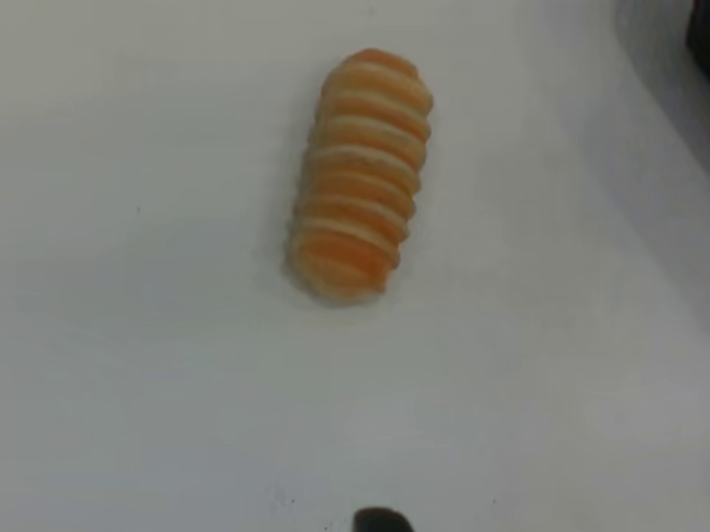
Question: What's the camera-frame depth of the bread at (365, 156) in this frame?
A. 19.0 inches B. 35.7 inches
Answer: A

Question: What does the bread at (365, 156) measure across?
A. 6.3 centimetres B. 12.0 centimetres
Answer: A

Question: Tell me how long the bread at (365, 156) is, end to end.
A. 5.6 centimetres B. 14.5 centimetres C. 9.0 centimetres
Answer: B

